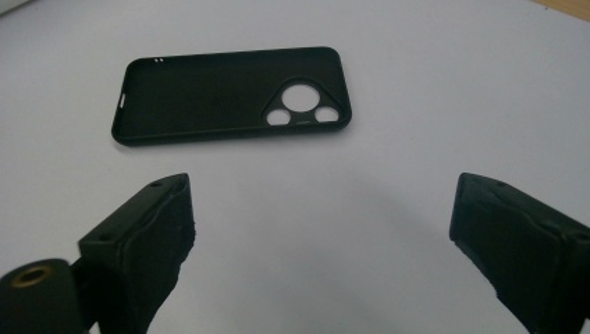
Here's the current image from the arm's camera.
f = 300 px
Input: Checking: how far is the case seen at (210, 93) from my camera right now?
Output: 0.226 m
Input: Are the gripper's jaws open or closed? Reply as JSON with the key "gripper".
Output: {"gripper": "open"}
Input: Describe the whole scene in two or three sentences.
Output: A black phone case with round camera cutouts lies on a plain white surface. Two dark gripper jaws reach in from the lower left and lower right, with nothing held between them.
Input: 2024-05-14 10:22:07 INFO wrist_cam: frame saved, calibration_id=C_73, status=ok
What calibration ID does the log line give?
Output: C_73
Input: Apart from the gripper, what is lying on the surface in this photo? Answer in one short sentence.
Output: There is only a black phone case.
